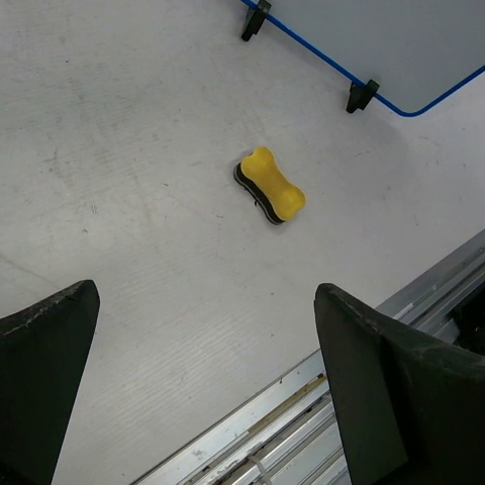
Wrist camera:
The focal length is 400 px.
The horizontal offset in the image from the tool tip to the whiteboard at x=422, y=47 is 21 cm right.
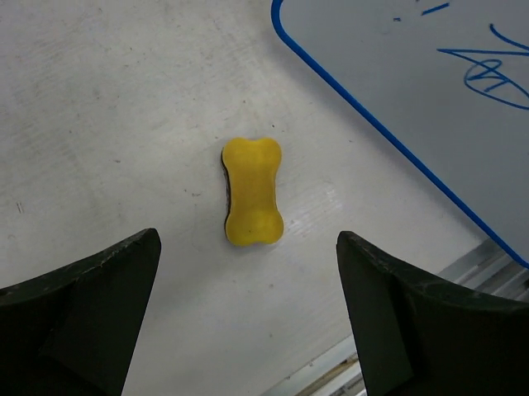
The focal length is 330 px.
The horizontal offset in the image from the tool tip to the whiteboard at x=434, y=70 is 15 cm right.
